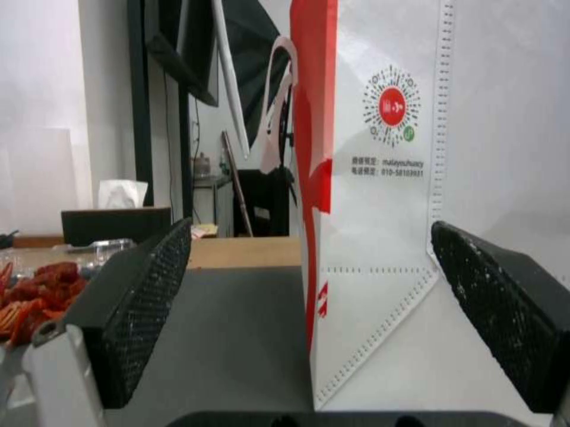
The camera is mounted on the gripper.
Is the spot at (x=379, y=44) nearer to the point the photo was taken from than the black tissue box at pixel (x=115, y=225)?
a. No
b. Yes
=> b. Yes
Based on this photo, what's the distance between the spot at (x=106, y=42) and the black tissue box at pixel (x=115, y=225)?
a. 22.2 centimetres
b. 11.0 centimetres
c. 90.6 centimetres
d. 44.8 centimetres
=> d. 44.8 centimetres
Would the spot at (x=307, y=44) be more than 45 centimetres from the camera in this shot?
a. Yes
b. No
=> b. No
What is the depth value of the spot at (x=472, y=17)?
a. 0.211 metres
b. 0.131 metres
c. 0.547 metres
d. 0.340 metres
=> a. 0.211 metres
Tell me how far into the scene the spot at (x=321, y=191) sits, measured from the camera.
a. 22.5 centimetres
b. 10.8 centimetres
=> a. 22.5 centimetres
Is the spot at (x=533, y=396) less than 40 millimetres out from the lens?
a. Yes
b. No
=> b. No
